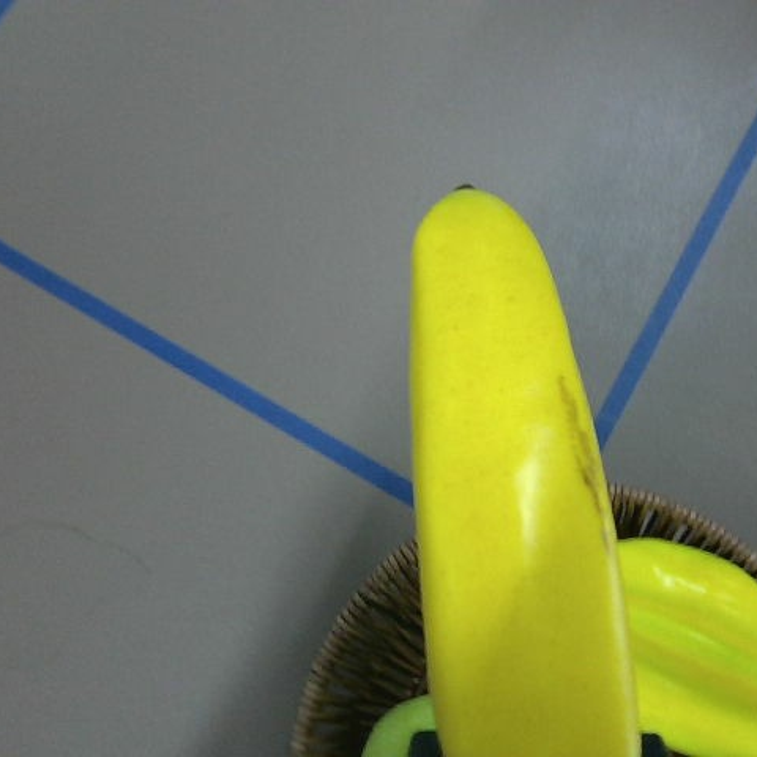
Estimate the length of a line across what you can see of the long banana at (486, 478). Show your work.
Physical size ≈ 3.8 cm
Edge pixels: (416, 487), (600, 466)
Size in the image = √((600 - 416)² + (487 - 466)²) = 185 px
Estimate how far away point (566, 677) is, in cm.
12.4
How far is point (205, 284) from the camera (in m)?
0.388
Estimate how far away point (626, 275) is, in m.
0.386
